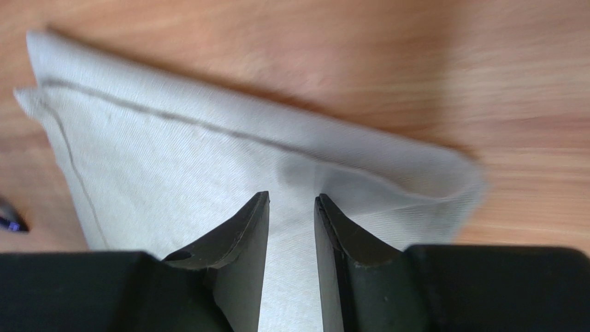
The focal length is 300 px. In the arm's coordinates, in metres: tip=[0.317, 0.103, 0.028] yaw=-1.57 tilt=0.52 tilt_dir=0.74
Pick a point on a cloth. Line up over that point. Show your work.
Cloth: at (171, 144)
Spot straight below the gripper: (301, 182)
Gap right in the picture ≈ -0.085 m
Gap up in the picture ≈ 0.010 m
Picture right, in the arm's axes = (cos(yaw), sin(yaw)) = (cos(-1.57), sin(-1.57)) = (0.001, -1.000)
Picture up, in the arm's axes = (-sin(yaw), cos(yaw)) = (1.000, 0.001)
Move = gap right · picture right + gap up · picture up = -0.085 · (0.001, -1.000) + 0.010 · (1.000, 0.001) = (0.010, 0.085) m
New position = tip + move = (0.317, 0.103) + (0.010, 0.085) = (0.327, 0.188) m
Length of the move = √(0.010² + 0.085²) = 0.086 m
Lined up before moving (within 0.02 m)? 0.086 ≥ 0.02, so no
